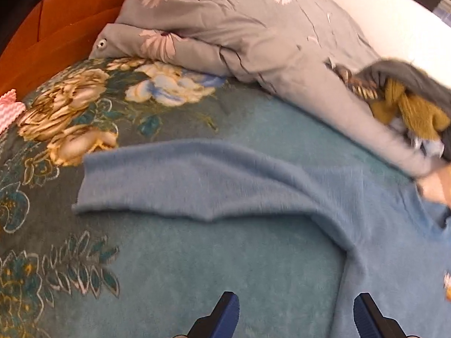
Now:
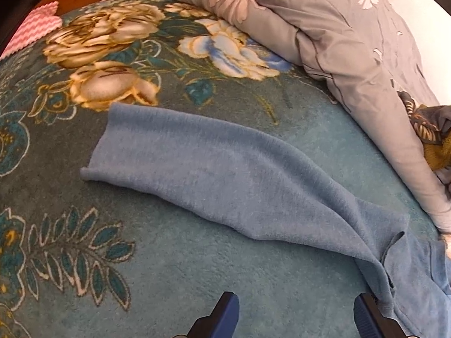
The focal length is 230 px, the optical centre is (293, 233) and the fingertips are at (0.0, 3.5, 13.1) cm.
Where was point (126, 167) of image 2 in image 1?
[104, 196]
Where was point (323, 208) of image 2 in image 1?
[264, 183]
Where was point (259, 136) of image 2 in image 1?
[199, 143]
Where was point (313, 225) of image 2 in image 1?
[257, 197]
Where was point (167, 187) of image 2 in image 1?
[132, 200]
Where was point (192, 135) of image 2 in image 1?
[147, 160]
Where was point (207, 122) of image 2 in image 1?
[157, 146]
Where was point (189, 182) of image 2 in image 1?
[150, 192]
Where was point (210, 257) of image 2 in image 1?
[174, 243]
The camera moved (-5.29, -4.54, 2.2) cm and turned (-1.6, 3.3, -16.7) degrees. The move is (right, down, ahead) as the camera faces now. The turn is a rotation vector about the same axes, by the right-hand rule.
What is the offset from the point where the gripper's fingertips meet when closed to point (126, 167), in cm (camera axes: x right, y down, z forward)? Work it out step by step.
In image 1: (104, 196)
Lens distortion: too large to triangulate
Depth by eye ~ 12.8 cm
Right of the camera ~ -12.0 cm
Down from the camera ~ -4.7 cm
Offset = (right, down, depth) - fingertips = (-12.0, -4.7, 12.8) - (0.0, 3.5, 13.1) = (-12.0, -8.2, -0.3) cm
Would closing now pinch that exact spot? no
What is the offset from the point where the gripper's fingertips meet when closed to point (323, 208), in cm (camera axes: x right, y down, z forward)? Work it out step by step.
In image 1: (264, 183)
Lens distortion: small
With the camera's turn undone = (264, 183) rotated by (1.6, -3.3, 16.7) degrees = (267, 168)
Shift in x = 267 - 323 = -56 px
Pixels from centre = 267 - 293 = -26 px
Depth = (focal length * move right - pixels from centre * move ahead) / shift = (230 * (-5.29) - (-26) * 2.2) / (-56) = (-1216.7 - (-57.2)) / (-56) = -1159.5 / (-56) = 20.7 cm
Right of the camera = (x - centre x) * depth / focal length = (323 - 293) * 20.7 / 230 = 2.7 cm
Down from the camera = (y - centre y) * depth / focal length = (208 - 233) * 20.7 / 230 = -2.2 cm
Offset = (right, down, depth) - fingertips = (2.7, -2.2, 20.7) - (0.0, 3.5, 13.1) = (2.7, -5.7, 7.6) cm
Would closing now pinch that exact spot? no
